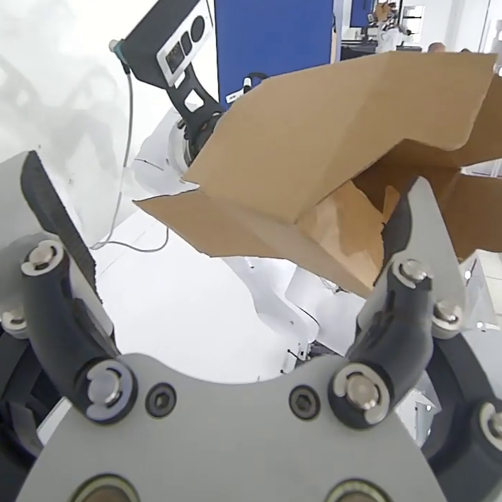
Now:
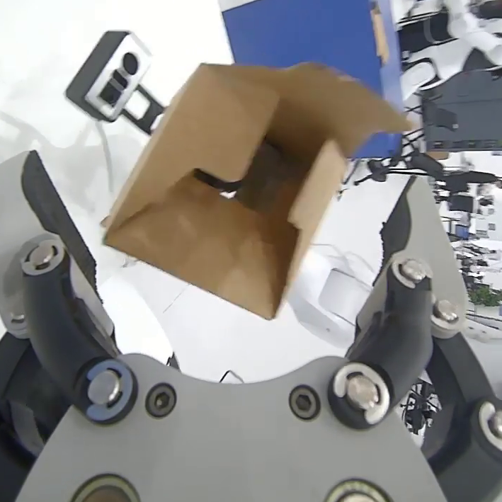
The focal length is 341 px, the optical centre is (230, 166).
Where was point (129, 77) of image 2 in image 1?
[192, 43]
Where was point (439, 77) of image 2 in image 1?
hidden
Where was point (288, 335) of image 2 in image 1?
[192, 326]
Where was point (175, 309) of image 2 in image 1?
hidden
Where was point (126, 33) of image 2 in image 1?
out of view
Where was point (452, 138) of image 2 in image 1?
hidden
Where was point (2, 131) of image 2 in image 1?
out of view
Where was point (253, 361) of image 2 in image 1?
[156, 350]
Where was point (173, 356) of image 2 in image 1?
hidden
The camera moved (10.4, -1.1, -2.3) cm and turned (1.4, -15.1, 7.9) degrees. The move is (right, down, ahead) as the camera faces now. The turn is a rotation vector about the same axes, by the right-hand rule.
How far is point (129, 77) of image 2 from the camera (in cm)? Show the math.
In image 1: (192, 43)
Lens distortion: small
Without the rotation = (192, 43) rotated by (-1.4, 15.1, -7.9) degrees = (266, 53)
Parallax in x = 266 - 129 = 137 px
Pixels from centre = 266 - 230 = 36 px
Depth = (focal length · move right - pixels from centre · move ahead) / parallax = (341 · 10.4 - 36 · (-2.3)) / 137 = (3546.4 - (-82.8)) / 137 = 3629.2 / 137 = 26.5 cm
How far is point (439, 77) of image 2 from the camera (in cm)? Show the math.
In image 1: hidden, so can't triangulate
Depth ≈ 222.8 cm
